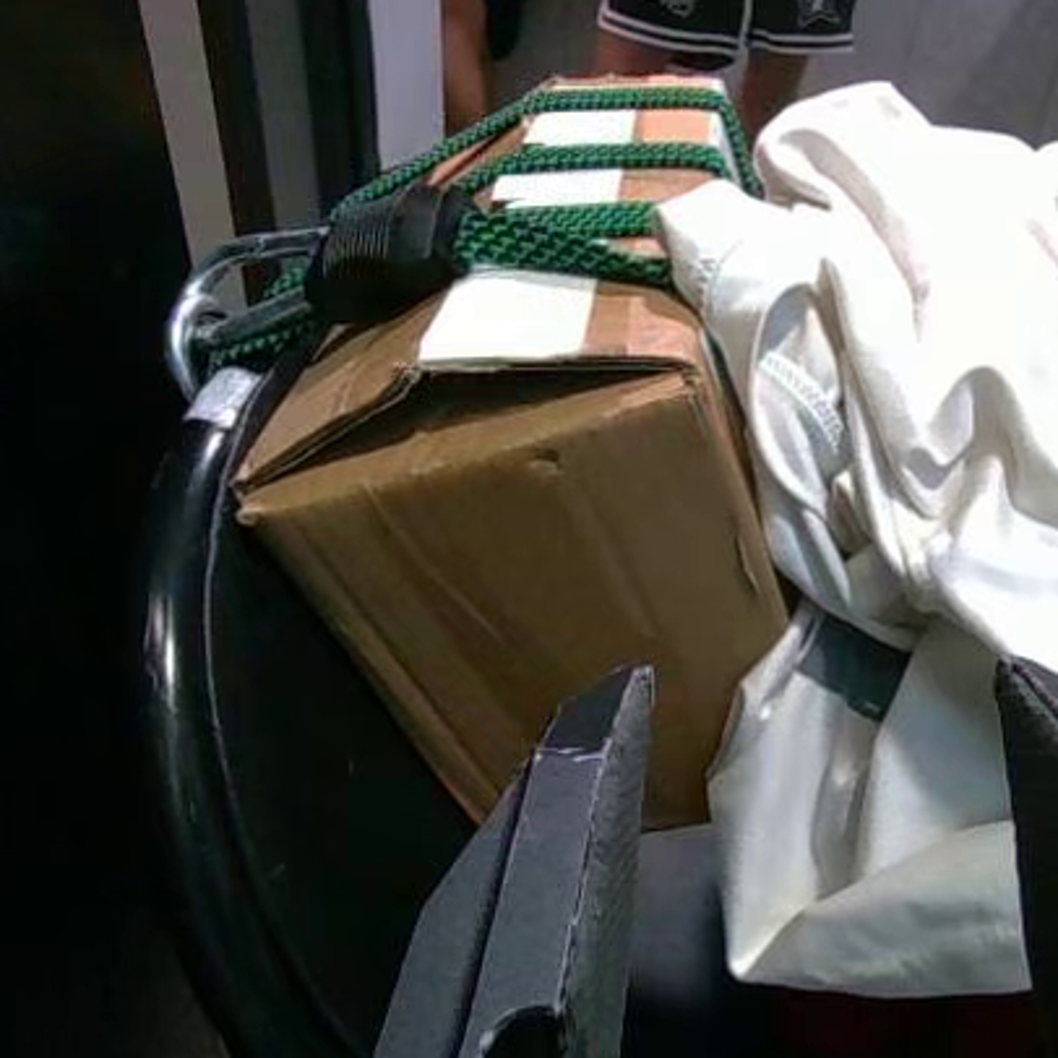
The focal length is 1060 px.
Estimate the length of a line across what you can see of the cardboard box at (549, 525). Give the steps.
Physical size ≈ 12.9 cm
Edges: (392, 324), (717, 741)
Apparent size = √((717 - 392)² + (741 - 324)²) = 529 px
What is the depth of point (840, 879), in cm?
24.7
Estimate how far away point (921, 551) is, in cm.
22.1
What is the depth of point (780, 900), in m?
0.25
